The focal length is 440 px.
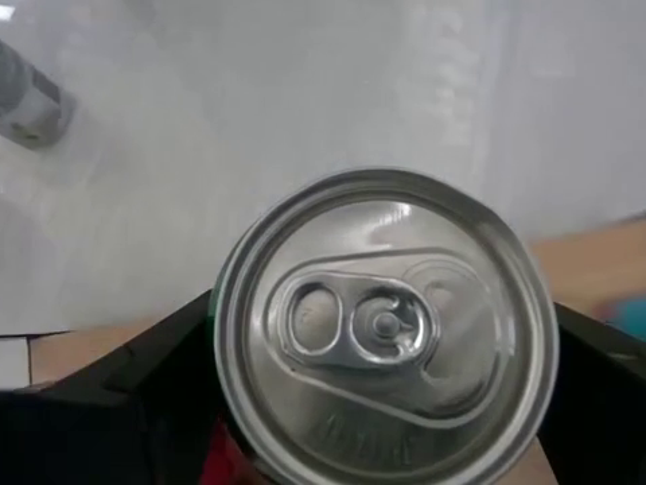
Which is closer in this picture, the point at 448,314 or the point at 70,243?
the point at 448,314

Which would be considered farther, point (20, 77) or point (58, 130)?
point (58, 130)

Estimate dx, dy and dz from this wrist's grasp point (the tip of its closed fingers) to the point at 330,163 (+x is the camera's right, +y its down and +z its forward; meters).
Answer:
(-0.006, -0.078, 0.224)

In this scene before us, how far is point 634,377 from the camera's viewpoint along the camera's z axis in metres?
0.06

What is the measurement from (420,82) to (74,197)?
0.29 meters

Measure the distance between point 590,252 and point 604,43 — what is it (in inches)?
7.30

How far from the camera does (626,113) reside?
32.4 cm

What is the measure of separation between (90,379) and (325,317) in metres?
0.04

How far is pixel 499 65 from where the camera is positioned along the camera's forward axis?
33.8 cm

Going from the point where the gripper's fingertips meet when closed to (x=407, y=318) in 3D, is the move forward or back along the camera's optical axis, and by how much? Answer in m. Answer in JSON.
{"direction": "back", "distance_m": 0.029}

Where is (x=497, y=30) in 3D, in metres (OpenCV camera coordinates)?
(0.139, -0.168, 0.344)

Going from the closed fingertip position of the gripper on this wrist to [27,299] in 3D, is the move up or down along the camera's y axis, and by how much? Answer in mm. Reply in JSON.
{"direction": "down", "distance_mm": 25}

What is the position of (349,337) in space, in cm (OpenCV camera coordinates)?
(0.5, 1.7, 7.8)

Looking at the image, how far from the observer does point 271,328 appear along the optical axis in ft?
0.26

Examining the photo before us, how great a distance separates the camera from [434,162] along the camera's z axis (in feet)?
1.07

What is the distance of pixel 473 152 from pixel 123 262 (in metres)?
0.28

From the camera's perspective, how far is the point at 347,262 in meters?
0.08

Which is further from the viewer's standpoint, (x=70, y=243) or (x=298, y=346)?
(x=70, y=243)

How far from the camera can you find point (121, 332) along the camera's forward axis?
27.5 cm

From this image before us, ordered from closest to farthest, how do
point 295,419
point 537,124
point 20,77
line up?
point 295,419 → point 20,77 → point 537,124

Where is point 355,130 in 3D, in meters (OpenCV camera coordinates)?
(0.026, -0.087, 0.337)

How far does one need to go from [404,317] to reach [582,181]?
301 mm

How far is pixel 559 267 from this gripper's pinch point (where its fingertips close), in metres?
0.20

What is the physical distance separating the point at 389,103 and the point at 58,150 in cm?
26.8

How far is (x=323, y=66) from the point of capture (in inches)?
13.72

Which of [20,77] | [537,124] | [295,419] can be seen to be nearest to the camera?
[295,419]

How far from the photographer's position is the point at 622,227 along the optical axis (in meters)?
0.26
